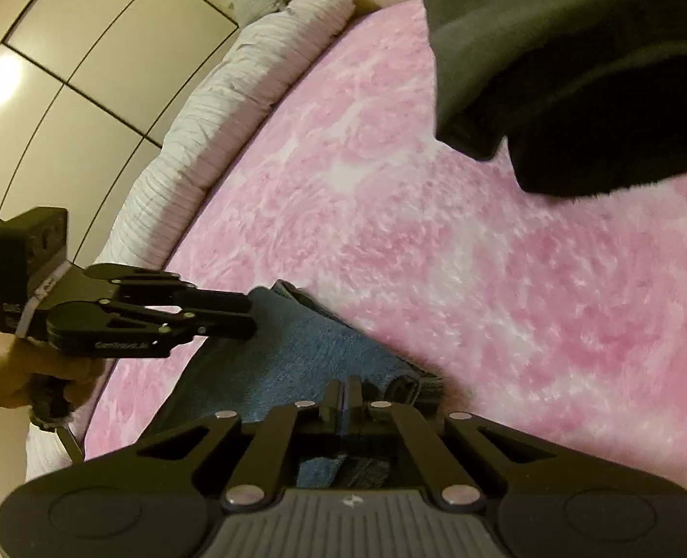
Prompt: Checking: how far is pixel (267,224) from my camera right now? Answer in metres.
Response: 0.449 m, roughly.

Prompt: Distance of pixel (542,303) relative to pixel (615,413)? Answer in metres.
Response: The distance is about 0.069 m.

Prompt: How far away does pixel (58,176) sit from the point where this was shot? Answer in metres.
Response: Its depth is about 1.413 m.

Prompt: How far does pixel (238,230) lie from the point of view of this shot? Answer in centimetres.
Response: Pixel (238,230) sits about 50.5 cm away.

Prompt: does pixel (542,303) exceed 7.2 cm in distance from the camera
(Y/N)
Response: Y

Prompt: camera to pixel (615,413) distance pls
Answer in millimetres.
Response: 115 mm or so.

